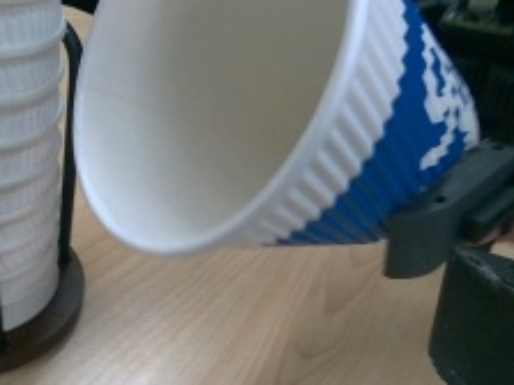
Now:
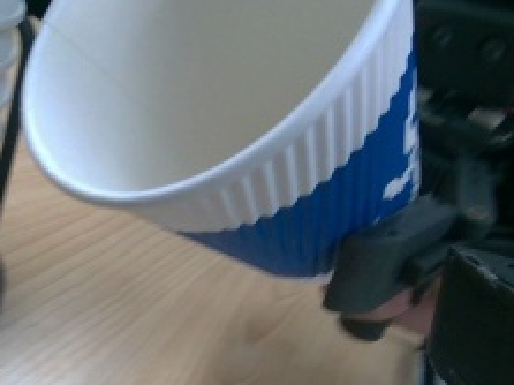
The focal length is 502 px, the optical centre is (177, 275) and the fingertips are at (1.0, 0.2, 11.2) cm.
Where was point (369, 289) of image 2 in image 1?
[426, 256]
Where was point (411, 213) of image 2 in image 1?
[463, 168]
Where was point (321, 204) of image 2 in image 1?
[363, 192]
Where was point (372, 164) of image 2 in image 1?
[403, 143]
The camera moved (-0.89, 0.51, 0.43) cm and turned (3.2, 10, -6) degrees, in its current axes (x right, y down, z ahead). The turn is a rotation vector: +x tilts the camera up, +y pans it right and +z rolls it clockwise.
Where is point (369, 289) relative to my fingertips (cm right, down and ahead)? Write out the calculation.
Match in image 1: (426, 256)
Lens distortion: small
With the camera's turn undone = (426, 256) rotated by (-3.2, -10, 6) degrees = (324, 304)
Shift in x = 324 - 369 = -45 px
Pixels from centre = 324 - 177 = 147 px
Depth = (focal length * move right - pixels from centre * move ahead) / shift = (502 * (-0.89) - 147 * 0.43) / (-45) = (-446.78 - 63.21) / (-45) = -509.99 / (-45) = 11.3 cm
Right of the camera = (x - centre x) * depth / focal length = (369 - 177) * 11.3 / 502 = 4.3 cm
Down from the camera = (y - centre y) * depth / focal length = (289 - 275) * 11.3 / 502 = 0.3 cm
From the fingertips = (right, down, depth) - fingertips = (4.3, 0.3, 11.3) - (1.0, 0.2, 11.2) = (3.3, 0.1, 0.1) cm
Would closing now pinch that exact spot? maybe
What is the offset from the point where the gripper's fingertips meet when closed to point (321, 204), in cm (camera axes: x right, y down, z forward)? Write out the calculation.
Match in image 1: (363, 192)
Lens distortion: small
With the camera's turn undone = (363, 192) rotated by (-3.2, -10, 6) degrees = (273, 238)
Shift in x = 273 - 321 = -48 px
Pixels from centre = 273 - 177 = 96 px
Depth = (focal length * move right - pixels from centre * move ahead) / shift = (502 * (-0.89) - 96 * 0.43) / (-48) = (-446.78 - 41.28) / (-48) = -488.06 / (-48) = 10.2 cm
Right of the camera = (x - centre x) * depth / focal length = (321 - 177) * 10.2 / 502 = 2.9 cm
Down from the camera = (y - centre y) * depth / focal length = (204 - 275) * 10.2 / 502 = -1.4 cm
From the fingertips = (right, down, depth) - fingertips = (2.9, -1.4, 10.2) - (1.0, 0.2, 11.2) = (1.9, -1.6, -1.0) cm
Would closing now pinch that exact spot? no
